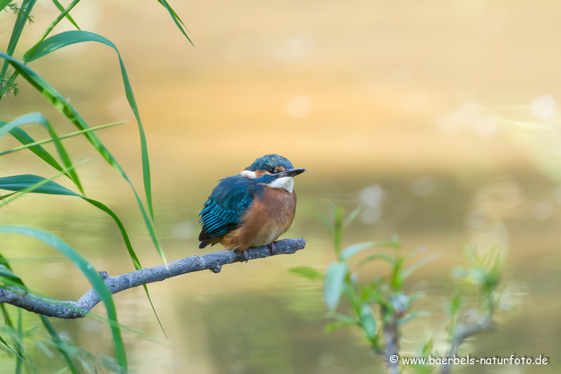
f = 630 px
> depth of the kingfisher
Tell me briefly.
Its depth is about 0.577 meters.
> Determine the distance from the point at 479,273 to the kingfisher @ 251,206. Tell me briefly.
They're about 0.206 meters apart.
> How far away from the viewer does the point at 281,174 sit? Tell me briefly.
About 0.561 meters from the camera.
